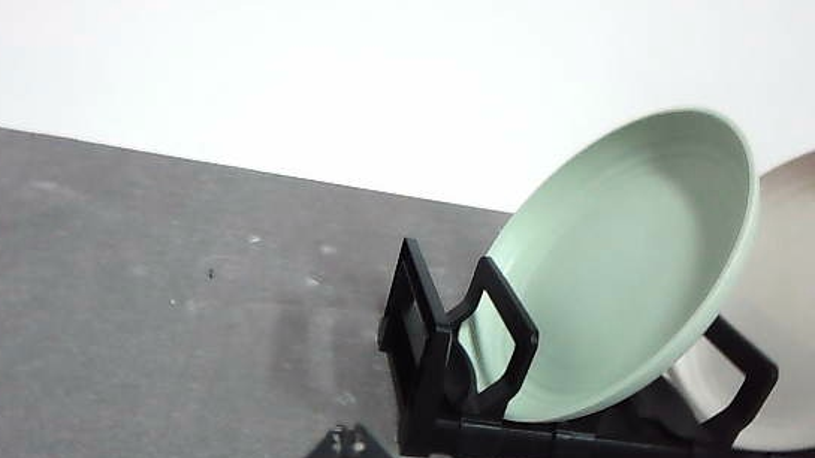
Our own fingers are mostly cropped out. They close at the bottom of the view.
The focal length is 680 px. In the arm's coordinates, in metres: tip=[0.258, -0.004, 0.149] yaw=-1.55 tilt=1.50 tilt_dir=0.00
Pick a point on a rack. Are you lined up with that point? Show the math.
Rack: pixel (486, 401)
Going straight down, the gripper lands: below the image
Gap right in the image ≈ 0.099 m
Gap up in the image ≈ 0.206 m
Image right, in the arm's axes = (cos(yaw), sin(yaw)) = (cos(-1.55), sin(-1.55)) = (0.021, -1.000)
Image up, in the arm's axes = (-sin(yaw), cos(yaw)) = (1.000, 0.021)
Move = gap right × image right + gap up × image up = 0.099 × (0.021, -1.000) + 0.206 × (1.000, 0.021) = (0.208, -0.095) m
Target = tip + move = (0.258, -0.004) + (0.208, -0.095) = (0.466, -0.099) m
Length of the move = √(0.208² + (-0.095)²) = 0.229 m
Lined up (within 0.02 m)? 0.229 ≥ 0.02, so no
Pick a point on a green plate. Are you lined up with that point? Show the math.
Green plate: pixel (621, 265)
Going straight down, the gripper lands: below the image
Gap right in the image ≈ 0.165 m
Gap up in the image ≈ 0.254 m
Image right, in the arm's axes = (cos(yaw), sin(yaw)) = (cos(-1.55), sin(-1.55)) = (0.021, -1.000)
Image up, in the arm's axes = (-sin(yaw), cos(yaw)) = (1.000, 0.021)
Move = gap right × image right + gap up × image up = 0.165 × (0.021, -1.000) + 0.254 × (1.000, 0.021) = (0.257, -0.160) m
Target = tip + move = (0.258, -0.004) + (0.257, -0.160) = (0.515, -0.164) m
Length of the move = √(0.257² + (-0.160)²) = 0.303 m
Lined up (within 0.02 m)? 0.303 ≥ 0.02, so no
